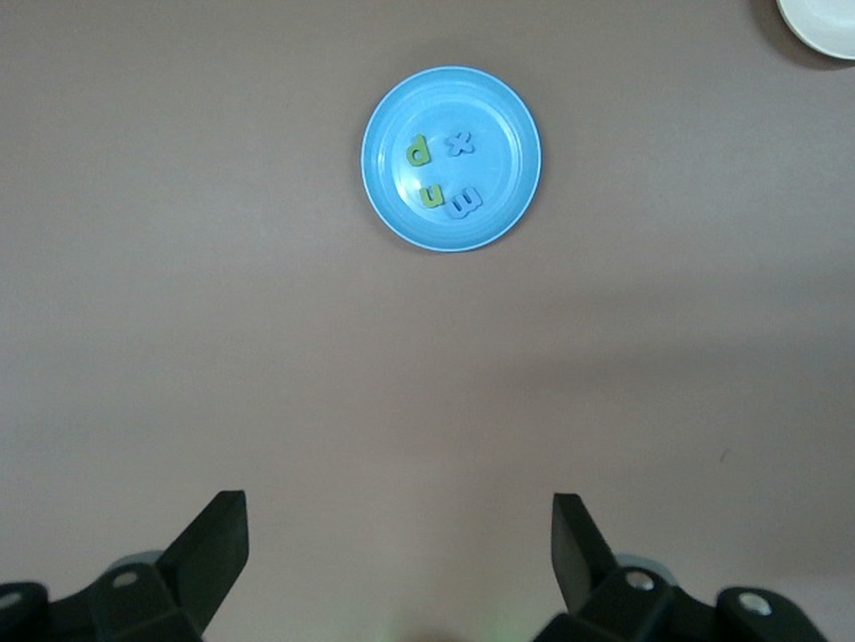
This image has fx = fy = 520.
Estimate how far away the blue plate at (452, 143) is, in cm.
56.3
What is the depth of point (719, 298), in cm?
61.2
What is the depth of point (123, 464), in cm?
67.5
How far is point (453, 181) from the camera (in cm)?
59.7
